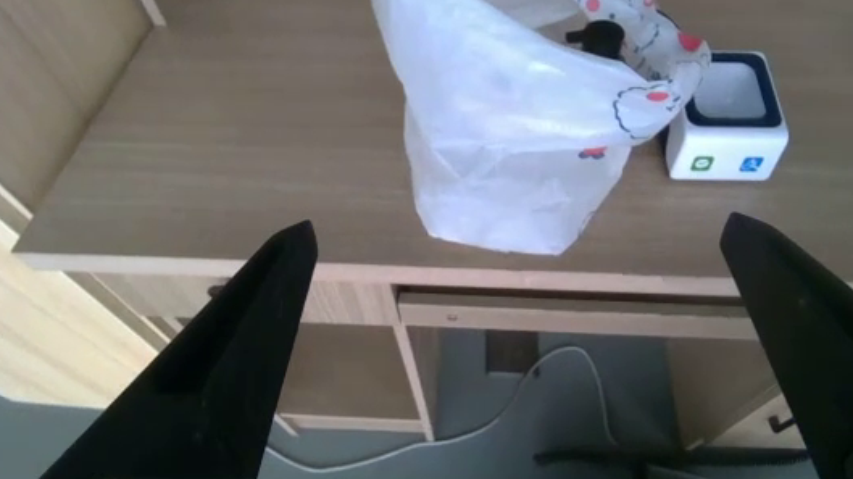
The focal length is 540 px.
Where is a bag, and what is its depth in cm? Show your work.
Position in the image: (500, 104)
Endpoints: (407, 106), (682, 106)
Span in the image = 682 - 407 = 275 px
Real span ≈ 18.5 cm
Depth = focal length × real span / span in the image = 540 × 18.5 / 275 = 36.3 cm
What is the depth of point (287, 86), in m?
0.572
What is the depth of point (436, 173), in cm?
38.1
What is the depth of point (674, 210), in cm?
48.0
